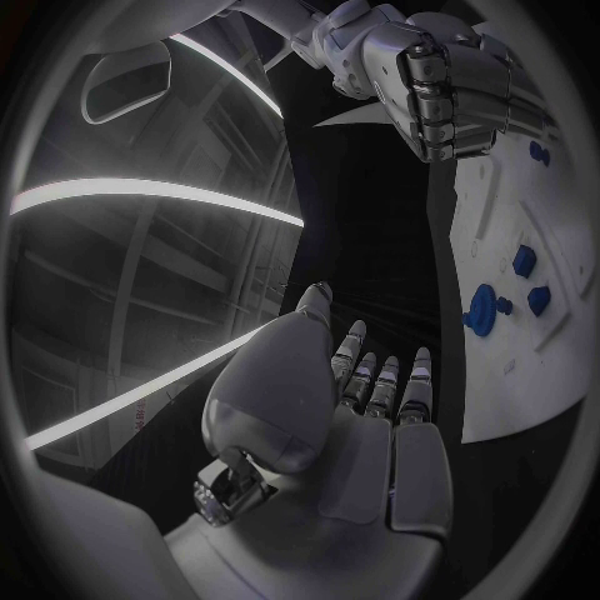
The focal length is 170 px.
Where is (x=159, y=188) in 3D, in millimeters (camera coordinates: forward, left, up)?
(976, 1150, 726)

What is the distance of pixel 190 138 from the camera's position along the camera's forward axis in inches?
64.86

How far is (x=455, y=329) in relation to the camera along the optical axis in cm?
21.1

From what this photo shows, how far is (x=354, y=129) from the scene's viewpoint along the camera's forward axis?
90.7 cm

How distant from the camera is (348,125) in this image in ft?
2.971

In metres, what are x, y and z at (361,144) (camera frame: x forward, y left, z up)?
(0.967, -0.408, 0.872)

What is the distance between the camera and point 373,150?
0.963 metres

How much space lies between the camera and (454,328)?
0.217m

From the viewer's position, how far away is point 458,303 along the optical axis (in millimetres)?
212

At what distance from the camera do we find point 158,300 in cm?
165.1

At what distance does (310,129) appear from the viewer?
1047mm
